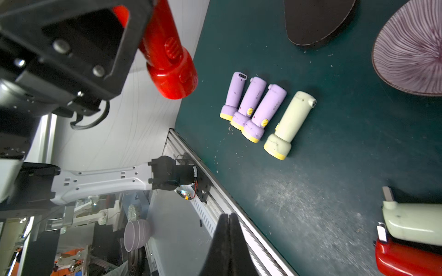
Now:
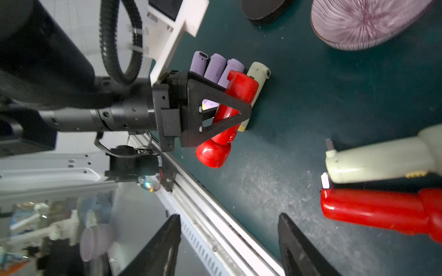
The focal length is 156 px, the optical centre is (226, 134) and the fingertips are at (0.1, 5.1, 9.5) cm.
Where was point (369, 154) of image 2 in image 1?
[440, 216]
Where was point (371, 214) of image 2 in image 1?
out of view
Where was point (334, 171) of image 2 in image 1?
[395, 226]
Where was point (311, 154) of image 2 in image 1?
[362, 196]
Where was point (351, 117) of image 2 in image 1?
[415, 165]
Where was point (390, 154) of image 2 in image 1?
out of view
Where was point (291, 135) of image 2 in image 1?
[338, 171]
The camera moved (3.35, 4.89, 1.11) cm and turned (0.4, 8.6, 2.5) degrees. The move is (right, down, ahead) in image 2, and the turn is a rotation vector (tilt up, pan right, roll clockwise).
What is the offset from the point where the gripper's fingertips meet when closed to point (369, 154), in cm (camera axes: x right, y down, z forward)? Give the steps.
Same point in image 1: (440, 216)
Lens distortion: small
Without the rotation = (440, 216) rotated by (-0.4, -8.6, -2.5) degrees = (387, 196)
Parallax in y = 196 - 154 = 42 px
Pixels from centre = 196 - 134 = 62 px
Depth = (focal length * move down - pixels from centre * move ahead) / parallax = (156 * 4.89 - 62 * 1.11) / 42 = (762.84 - 68.82) / 42 = 694.02 / 42 = 16.5 cm
Right of the camera = (x - centre x) * depth / focal length = (369 - 226) * 16.5 / 156 = 15.1 cm
Down from the camera = (y - centre y) * depth / focal length = (154 - 134) * 16.5 / 156 = 2.1 cm
Offset = (right, down, depth) - fingertips = (15.1, 2.1, 16.5) - (0.1, 5.1, 9.5) = (15.0, -3.0, 7.0) cm
Between the fingers? no
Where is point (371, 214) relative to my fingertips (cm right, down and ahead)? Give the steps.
Same point in image 1: out of view, so can't triangulate
Depth by eye ~ 16.6 cm
Right of the camera ~ 15.5 cm
Down from the camera ~ 8.0 cm
Offset = (right, down, depth) - fingertips = (15.5, 8.0, 16.6) - (0.1, 5.1, 9.5) = (15.4, 2.9, 7.1) cm
Between the fingers? no
